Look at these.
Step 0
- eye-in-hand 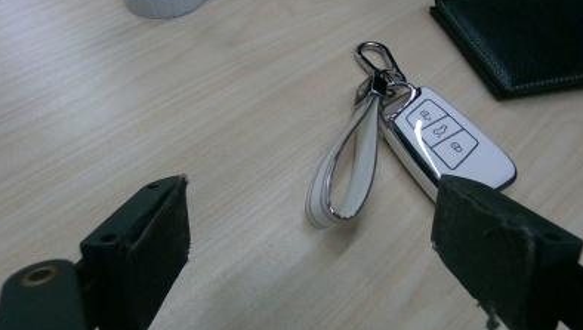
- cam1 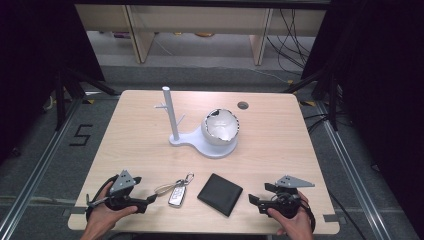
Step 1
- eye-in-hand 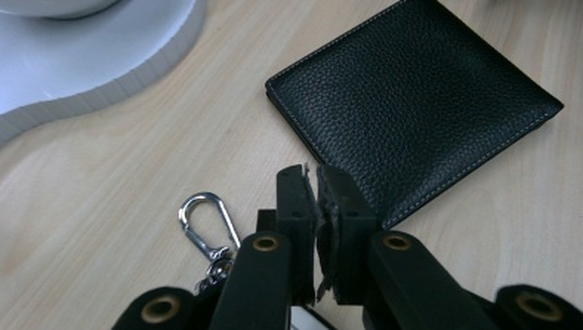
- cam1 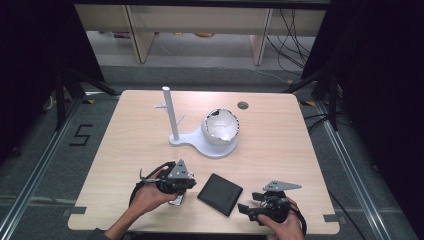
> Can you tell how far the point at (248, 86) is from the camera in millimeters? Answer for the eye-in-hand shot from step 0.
Approximately 191 mm
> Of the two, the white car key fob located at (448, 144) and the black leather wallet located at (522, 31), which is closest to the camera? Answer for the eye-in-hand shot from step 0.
The white car key fob
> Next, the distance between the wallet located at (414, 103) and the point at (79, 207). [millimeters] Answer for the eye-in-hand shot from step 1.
Approximately 176 mm
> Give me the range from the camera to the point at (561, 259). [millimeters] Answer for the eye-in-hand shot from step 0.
Approximately 61 mm
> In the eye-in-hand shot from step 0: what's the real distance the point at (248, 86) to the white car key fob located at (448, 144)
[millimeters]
Approximately 113 mm
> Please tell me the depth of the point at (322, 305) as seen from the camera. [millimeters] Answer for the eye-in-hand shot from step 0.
Approximately 125 mm
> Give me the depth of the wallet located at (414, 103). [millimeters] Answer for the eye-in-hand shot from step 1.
Approximately 160 mm
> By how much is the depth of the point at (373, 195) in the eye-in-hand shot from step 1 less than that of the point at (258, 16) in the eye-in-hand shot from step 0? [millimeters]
86 mm
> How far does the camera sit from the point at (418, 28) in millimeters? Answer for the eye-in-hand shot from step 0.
Approximately 231 mm
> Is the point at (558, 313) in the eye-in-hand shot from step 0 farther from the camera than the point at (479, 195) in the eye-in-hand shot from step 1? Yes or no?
No
